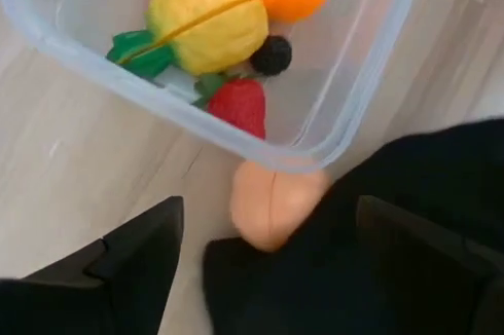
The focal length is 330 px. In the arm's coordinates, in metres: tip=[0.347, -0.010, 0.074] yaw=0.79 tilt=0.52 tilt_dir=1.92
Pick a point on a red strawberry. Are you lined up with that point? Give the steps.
Red strawberry: at (239, 104)
Going straight down, the gripper lands at: (242, 203)
Error right in the image ≈ 0.000 m
Error up in the image ≈ 0.049 m
Image right, in the arm's axes = (cos(yaw), sin(yaw)) = (cos(0.79), sin(0.79)) = (0.704, 0.710)
Image up, in the arm's axes = (-sin(yaw), cos(yaw)) = (-0.710, 0.704)
Move = error right × image right + error up × image up = 0.000 × (0.704, 0.710) + 0.049 × (-0.710, 0.704) = (-0.035, 0.034) m
New position = tip + move = (0.347, -0.010) + (-0.035, 0.034) = (0.312, 0.024) m
Distance to move = √((-0.035)² + 0.034²) = 0.049 m
Lined up (within 0.02 m)? 0.049 ≥ 0.02, so no
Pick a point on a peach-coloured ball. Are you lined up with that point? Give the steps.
Peach-coloured ball: at (268, 207)
Going straight down, the gripper lands at: (242, 203)
Error right in the image ≈ 0.011 m
Error up in the image ≈ -0.001 m
Image right, in the arm's axes = (cos(yaw), sin(yaw)) = (cos(0.79), sin(0.79)) = (0.704, 0.710)
Image up, in the arm's axes = (-sin(yaw), cos(yaw)) = (-0.710, 0.704)
Move = error right × image right + error up × image up = 0.011 × (0.704, 0.710) + (-0.001) × (-0.710, 0.704) = (0.008, 0.007) m
New position = tip + move = (0.347, -0.010) + (0.008, 0.007) = (0.355, -0.003) m
Distance to move = √(0.008² + 0.007²) = 0.011 m
Lined up (within 0.02 m)? 0.011 < 0.02, so yes
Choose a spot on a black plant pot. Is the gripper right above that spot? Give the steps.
Black plant pot: at (453, 212)
Going straight down, the gripper lands at: (242, 203)
Error right in the image ≈ 0.081 m
Error up in the image ≈ -0.002 m
Image right, in the arm's axes = (cos(yaw), sin(yaw)) = (cos(0.79), sin(0.79)) = (0.704, 0.710)
Image up, in the arm's axes = (-sin(yaw), cos(yaw)) = (-0.710, 0.704)
Move = error right × image right + error up × image up = 0.081 × (0.704, 0.710) + (-0.002) × (-0.710, 0.704) = (0.058, 0.056) m
New position = tip + move = (0.347, -0.010) + (0.058, 0.056) = (0.405, 0.046) m
Distance to move = √(0.058² + 0.056²) = 0.081 m
Lined up (within 0.02 m)? 0.081 ≥ 0.02, so no
